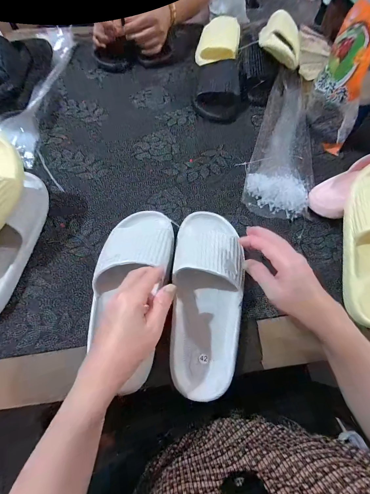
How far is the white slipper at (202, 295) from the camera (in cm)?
35.0
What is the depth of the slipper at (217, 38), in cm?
62.6
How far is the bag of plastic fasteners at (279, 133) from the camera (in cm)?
51.2
